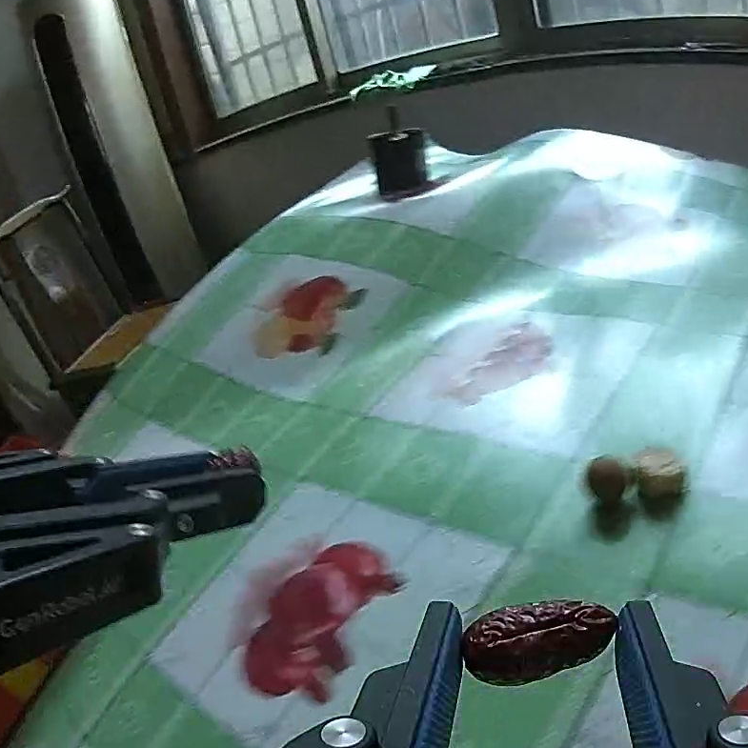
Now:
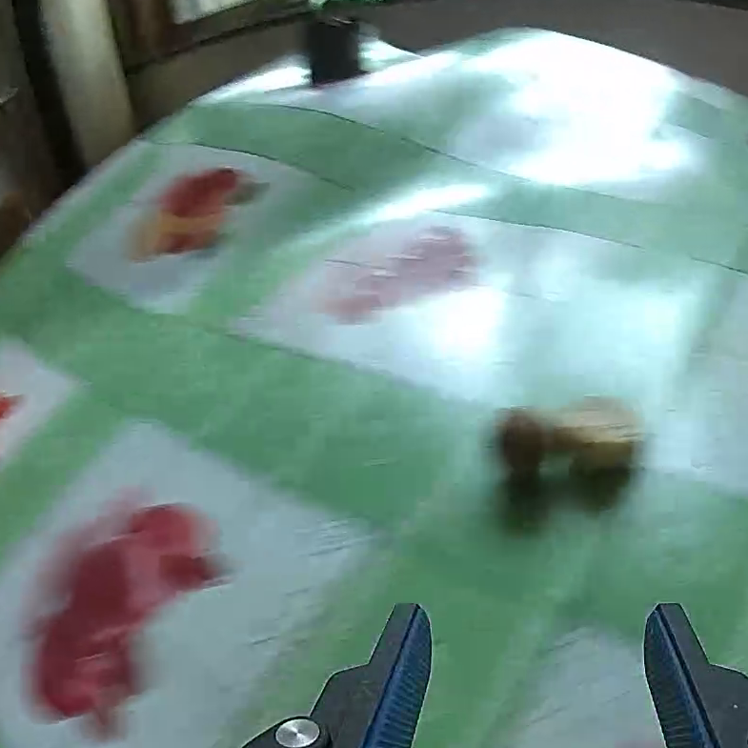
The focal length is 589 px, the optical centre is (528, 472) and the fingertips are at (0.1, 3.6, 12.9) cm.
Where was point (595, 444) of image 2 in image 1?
[655, 477]
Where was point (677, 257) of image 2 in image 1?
[704, 332]
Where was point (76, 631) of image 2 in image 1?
[287, 634]
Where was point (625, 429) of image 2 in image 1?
[675, 465]
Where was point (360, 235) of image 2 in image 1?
[457, 333]
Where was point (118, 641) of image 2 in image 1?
[326, 636]
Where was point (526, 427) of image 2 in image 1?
[605, 470]
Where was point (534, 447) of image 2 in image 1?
[613, 483]
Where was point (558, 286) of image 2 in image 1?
[618, 364]
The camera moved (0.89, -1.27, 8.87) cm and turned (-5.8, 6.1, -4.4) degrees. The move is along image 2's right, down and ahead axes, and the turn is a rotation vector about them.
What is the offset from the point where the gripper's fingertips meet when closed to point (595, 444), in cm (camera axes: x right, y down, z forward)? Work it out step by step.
Same point in image 1: (655, 477)
Lens distortion: small
Corrected for the turn = (655, 477) rotated by (5.8, -6.1, 4.4) degrees = (592, 425)
Disparity in y = 425 − 444 = -19 px
Pixels from centre = 425 − 472 = -47 px
Depth = (focal length × move down − pixels from centre × move ahead) / disparity = (589 × (-1.27) − (-47) × 8.87) / (-19) = (-748.03 − (-416.89)) / (-19) = -331.14 / (-19) = 17.4 cm
Right of the camera = (x − centre x) × depth / focal length = (595 − 528) × 17.4 / 589 = 2.0 cm
Down from the camera = (y − centre y) × depth / focal length = (444 − 472) × 17.4 / 589 = -0.8 cm
From the fingertips = (right, down, depth) − fingertips = (2.0, -0.8, 17.4) − (0.1, 3.6, 12.9) = (1.9, -4.4, 4.5) cm
Between the fingers? no
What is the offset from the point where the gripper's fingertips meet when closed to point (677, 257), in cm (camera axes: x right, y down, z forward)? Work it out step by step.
Same point in image 1: (704, 332)
Lens distortion: too large to triangulate
Depth by eye ≈ 27.3 cm
Right of the camera ≈ 7.5 cm
Down from the camera ≈ -10.7 cm
From the fingertips = (right, down, depth) − fingertips = (7.5, -10.7, 27.3) − (0.1, 3.6, 12.9) = (7.4, -14.3, 14.4) cm
Between the fingers? no
